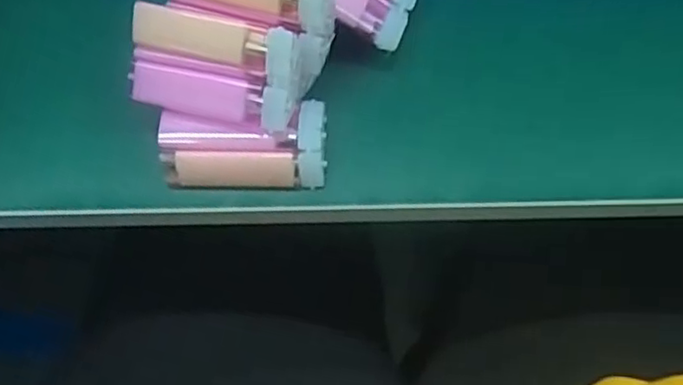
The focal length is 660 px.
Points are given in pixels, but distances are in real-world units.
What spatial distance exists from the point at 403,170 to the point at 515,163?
1.95 inches

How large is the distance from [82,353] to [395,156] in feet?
0.742

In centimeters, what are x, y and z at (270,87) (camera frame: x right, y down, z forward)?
(-2.7, -4.0, 25.1)

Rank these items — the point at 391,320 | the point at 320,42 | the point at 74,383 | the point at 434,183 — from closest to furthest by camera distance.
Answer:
the point at 320,42 < the point at 434,183 < the point at 74,383 < the point at 391,320

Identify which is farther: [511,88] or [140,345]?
[140,345]

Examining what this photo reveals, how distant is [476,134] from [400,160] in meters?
0.037

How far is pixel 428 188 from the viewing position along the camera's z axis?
28.6 cm

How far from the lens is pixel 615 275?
36.7 cm

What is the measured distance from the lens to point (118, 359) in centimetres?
39.0

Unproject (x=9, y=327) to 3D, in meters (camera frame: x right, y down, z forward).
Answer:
(-0.357, 0.145, 0.707)

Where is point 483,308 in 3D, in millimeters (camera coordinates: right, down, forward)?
(85, 70, 395)

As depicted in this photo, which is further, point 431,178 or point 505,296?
point 505,296

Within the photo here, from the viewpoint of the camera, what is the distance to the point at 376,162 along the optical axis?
288 millimetres

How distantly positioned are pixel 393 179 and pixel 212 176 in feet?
0.253

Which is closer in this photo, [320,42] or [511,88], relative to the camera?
[320,42]

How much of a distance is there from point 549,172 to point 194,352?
24.3cm

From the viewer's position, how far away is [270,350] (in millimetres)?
434

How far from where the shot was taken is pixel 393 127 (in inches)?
11.69

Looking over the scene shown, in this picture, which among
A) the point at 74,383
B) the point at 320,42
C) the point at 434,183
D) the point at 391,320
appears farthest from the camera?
the point at 391,320

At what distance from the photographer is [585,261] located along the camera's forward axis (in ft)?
1.222

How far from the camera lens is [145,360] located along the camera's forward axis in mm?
395

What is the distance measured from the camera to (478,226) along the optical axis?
0.398 m

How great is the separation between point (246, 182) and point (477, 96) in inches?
4.51
